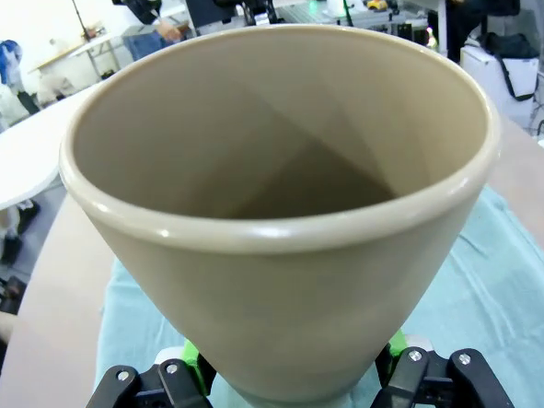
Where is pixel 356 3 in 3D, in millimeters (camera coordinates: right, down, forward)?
(480, -1138, 1617)

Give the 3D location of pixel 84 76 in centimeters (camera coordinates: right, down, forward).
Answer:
(-206.7, -140.4, 309.7)

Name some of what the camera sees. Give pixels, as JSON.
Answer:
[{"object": "tan-brown tumbler", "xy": [282, 212]}]

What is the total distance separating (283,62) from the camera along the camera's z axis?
0.105m

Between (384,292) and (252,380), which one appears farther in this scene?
(252,380)

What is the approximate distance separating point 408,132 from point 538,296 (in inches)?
6.81

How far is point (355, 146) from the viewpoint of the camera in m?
0.114

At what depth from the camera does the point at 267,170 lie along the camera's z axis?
124 millimetres

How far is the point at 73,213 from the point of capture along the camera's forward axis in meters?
0.388

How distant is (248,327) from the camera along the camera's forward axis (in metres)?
0.061

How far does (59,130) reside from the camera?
0.749 metres

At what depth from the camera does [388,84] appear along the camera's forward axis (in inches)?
3.80

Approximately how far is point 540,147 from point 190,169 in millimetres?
383

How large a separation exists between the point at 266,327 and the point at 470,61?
80.17 inches

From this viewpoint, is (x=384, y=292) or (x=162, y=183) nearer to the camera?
(x=384, y=292)

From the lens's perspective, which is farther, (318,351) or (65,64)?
(65,64)

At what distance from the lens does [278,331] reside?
0.202 ft

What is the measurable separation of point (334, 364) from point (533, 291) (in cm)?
18.2
